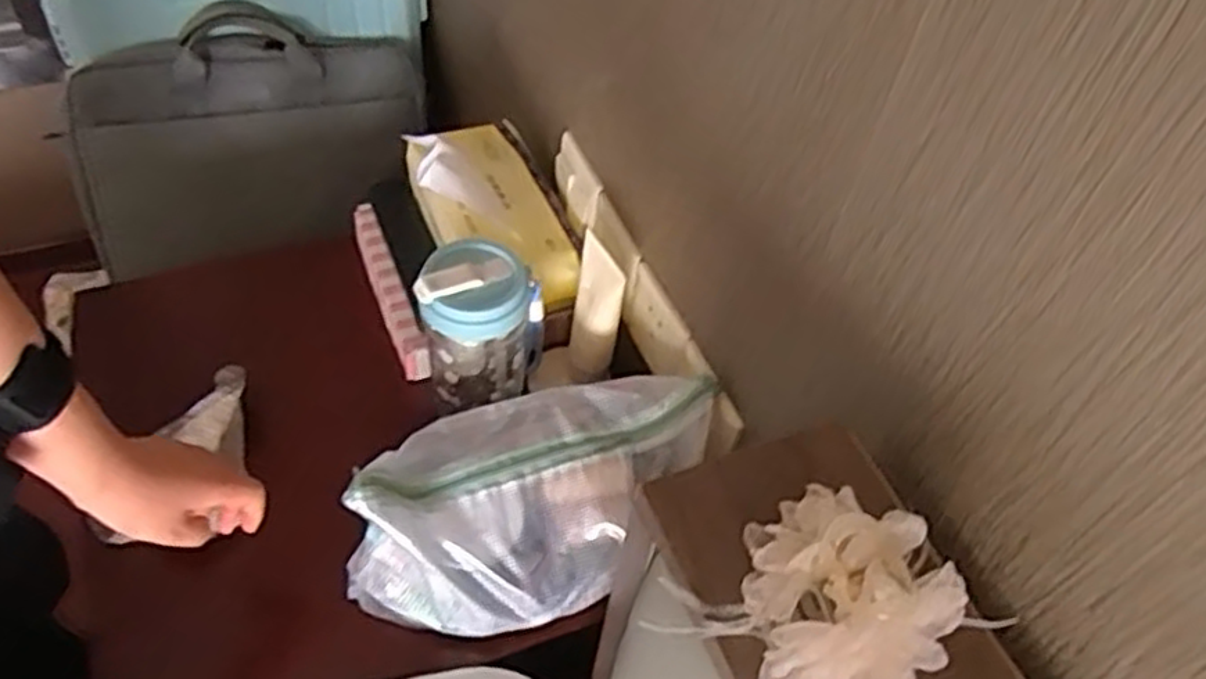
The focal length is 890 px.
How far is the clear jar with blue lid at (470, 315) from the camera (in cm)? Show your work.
Edges: (476, 238), (476, 407)
Actual size ≈ 13.6 cm
Apparent size = 407 − 238 = 169 px
Distance = focal length × actual size / apparent size = 890 × 13.6 / 169 = 71.6 cm
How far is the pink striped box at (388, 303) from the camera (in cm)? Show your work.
Edges: (356, 207), (424, 379)
Actual size ≈ 17.6 cm
Apparent size = √((424 − 356)² + (379 − 207)²) = 185 px
Distance = focal length × actual size / apparent size = 890 × 17.6 / 185 = 84.7 cm
